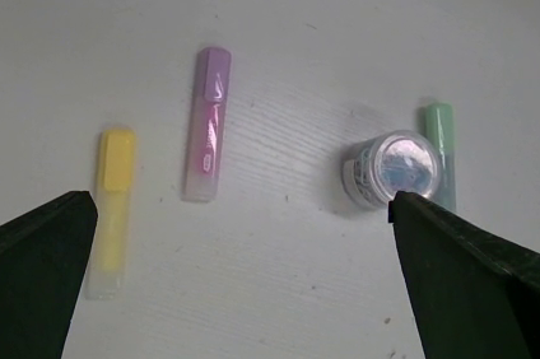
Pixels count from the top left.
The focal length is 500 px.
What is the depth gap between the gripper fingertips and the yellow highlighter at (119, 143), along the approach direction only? 14.2 centimeters.
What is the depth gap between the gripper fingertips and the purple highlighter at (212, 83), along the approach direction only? 19.4 centimeters.
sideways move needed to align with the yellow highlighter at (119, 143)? Left: 9.5 centimeters.
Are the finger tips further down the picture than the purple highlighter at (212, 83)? Yes.
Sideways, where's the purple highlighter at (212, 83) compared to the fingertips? Left: 3.1 centimeters.
